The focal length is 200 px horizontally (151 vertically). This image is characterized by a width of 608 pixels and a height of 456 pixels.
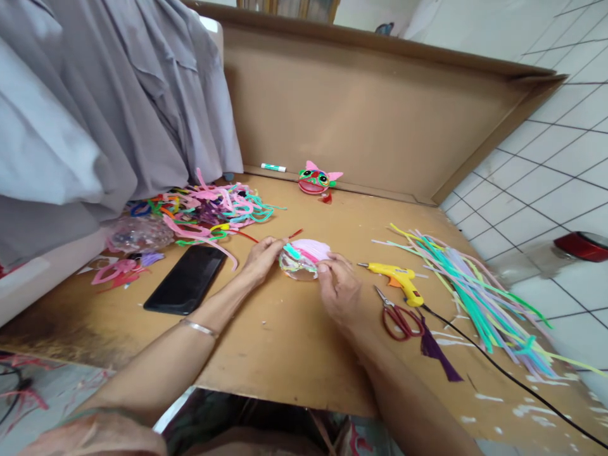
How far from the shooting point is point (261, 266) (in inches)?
12.56

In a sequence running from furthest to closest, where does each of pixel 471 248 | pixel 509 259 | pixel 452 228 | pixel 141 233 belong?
pixel 452 228, pixel 471 248, pixel 509 259, pixel 141 233

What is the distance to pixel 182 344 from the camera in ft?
0.757

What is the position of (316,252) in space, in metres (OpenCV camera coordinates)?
(0.020, 0.057, 0.353)

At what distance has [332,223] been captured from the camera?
1.936 feet

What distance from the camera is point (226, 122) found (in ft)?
1.645

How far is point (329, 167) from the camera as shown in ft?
2.543

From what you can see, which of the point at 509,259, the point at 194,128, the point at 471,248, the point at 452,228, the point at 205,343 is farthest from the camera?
the point at 452,228

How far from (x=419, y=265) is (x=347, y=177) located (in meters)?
0.494

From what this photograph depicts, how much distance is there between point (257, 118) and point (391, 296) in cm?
80.7

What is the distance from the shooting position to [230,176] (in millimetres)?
699

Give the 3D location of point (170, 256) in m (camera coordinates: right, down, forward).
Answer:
(-0.272, 0.078, 0.385)

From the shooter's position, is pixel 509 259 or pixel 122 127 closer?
pixel 122 127

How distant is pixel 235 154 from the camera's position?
57.6cm

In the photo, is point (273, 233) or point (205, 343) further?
point (273, 233)

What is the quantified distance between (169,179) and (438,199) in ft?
3.025

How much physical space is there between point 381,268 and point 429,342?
0.176m

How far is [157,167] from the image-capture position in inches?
14.20

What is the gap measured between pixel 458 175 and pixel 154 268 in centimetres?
100.8

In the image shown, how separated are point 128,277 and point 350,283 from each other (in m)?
0.390

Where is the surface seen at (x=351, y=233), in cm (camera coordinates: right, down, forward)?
(13.3, 2.2, 56.8)

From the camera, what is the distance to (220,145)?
1.780 feet

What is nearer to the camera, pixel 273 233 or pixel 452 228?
pixel 273 233
